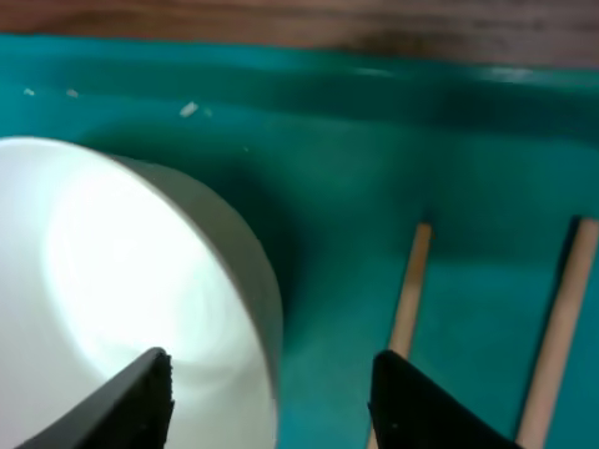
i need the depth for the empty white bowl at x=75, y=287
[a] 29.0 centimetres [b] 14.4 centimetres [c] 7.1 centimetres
[b] 14.4 centimetres
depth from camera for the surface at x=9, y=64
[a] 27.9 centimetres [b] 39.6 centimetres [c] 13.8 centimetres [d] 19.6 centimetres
[c] 13.8 centimetres
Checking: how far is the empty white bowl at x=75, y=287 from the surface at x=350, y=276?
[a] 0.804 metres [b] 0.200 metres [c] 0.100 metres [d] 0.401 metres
[c] 0.100 metres
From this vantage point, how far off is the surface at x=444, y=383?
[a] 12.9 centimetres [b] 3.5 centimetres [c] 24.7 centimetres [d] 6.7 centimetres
[a] 12.9 centimetres
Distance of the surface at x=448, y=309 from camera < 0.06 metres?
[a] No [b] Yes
[a] No
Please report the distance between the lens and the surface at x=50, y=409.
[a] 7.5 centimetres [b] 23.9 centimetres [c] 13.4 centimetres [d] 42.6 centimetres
[c] 13.4 centimetres
